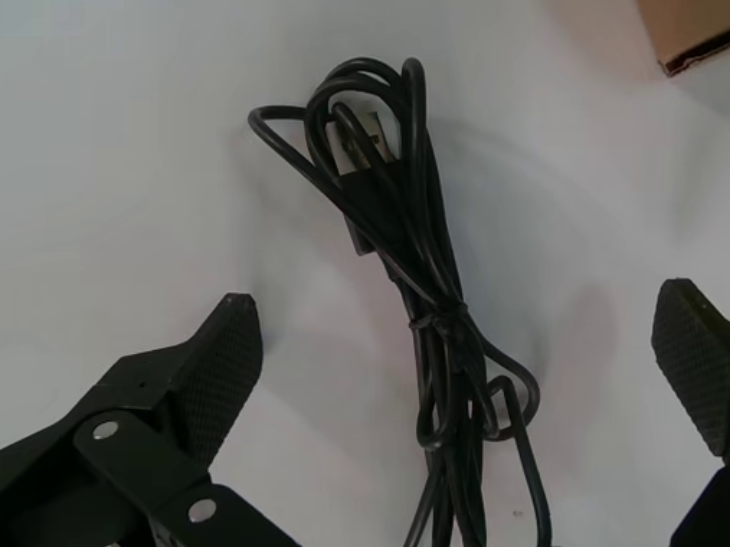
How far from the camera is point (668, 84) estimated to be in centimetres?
16.9

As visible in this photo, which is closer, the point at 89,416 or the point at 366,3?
the point at 89,416

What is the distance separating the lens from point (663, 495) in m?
0.17

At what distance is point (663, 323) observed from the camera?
0.459 ft

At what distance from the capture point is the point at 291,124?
0.513 ft

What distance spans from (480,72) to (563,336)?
0.07 meters

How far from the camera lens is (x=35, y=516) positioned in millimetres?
91

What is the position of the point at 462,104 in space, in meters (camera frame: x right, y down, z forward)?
(0.026, -0.044, 0.161)

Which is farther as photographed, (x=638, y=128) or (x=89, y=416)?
(x=638, y=128)

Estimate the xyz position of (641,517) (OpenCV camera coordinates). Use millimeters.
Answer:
(78, 69, 170)

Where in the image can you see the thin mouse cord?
(406, 203)

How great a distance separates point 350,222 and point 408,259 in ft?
0.05

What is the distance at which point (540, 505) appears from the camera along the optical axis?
0.523ft

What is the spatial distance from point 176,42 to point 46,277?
0.06m

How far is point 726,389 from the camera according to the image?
0.11m

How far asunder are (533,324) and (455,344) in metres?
0.03

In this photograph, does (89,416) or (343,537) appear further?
(343,537)

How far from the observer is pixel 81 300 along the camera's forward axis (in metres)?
0.15
